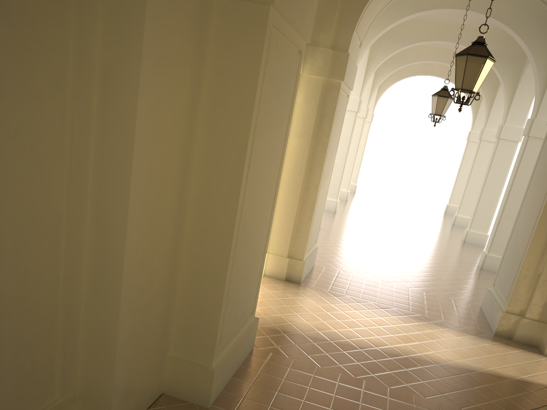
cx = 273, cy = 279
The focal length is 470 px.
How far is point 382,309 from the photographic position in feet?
27.0

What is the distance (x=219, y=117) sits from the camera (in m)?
3.86

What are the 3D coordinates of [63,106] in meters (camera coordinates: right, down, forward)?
(-1.27, -1.04, 2.82)

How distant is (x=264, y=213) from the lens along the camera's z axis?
196 inches

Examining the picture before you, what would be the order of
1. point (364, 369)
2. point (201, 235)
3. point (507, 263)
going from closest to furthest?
point (201, 235) → point (364, 369) → point (507, 263)

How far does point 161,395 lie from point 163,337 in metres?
0.69

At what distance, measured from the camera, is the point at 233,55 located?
12.2ft

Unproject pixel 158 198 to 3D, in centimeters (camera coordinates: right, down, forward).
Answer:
(-87, -62, 357)

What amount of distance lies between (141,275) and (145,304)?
295mm

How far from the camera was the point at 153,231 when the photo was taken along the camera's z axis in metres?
3.62

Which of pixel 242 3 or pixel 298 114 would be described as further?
pixel 298 114

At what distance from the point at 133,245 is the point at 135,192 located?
386 mm

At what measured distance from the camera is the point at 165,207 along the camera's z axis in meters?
3.71

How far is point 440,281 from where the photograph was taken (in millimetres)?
10842

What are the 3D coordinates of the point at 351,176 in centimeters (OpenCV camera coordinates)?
(342, -455, 2060)

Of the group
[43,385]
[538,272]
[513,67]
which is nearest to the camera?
[43,385]

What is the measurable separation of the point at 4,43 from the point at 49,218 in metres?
1.01

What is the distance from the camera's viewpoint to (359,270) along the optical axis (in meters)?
10.4

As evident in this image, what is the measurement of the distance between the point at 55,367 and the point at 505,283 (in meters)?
7.68

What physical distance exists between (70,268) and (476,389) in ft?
16.9

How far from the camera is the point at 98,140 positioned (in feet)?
10.2

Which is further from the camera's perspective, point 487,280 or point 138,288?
point 487,280

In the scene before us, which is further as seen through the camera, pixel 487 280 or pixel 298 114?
pixel 487 280
